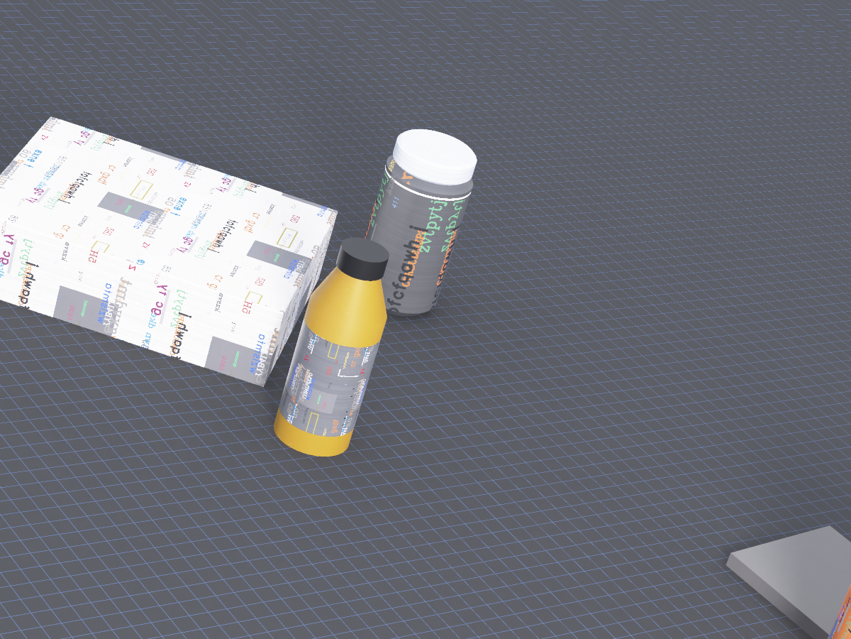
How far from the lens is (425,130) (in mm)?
1722

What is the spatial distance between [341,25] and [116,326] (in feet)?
2.123

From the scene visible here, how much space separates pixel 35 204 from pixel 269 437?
223 millimetres

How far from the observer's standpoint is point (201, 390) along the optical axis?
1.579 metres

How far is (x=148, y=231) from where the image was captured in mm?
1623

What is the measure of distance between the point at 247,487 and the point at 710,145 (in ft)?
2.630

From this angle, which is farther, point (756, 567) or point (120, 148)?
point (120, 148)

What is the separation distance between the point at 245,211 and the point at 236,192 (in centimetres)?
2.8

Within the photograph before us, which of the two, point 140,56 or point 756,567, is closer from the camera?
point 756,567

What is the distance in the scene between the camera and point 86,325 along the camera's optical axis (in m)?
1.605

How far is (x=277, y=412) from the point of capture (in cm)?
155.9

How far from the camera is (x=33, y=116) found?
1857 millimetres

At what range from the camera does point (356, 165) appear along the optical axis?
193.6 cm

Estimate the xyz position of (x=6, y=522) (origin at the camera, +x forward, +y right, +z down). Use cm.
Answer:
(139.7, -23.6, 11.4)

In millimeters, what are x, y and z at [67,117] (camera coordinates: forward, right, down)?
(1870, -270, -152)

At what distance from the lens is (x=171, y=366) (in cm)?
159.5

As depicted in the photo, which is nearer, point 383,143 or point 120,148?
point 120,148

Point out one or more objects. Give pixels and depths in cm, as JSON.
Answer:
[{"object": "box", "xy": [157, 250], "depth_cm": 160.4}]
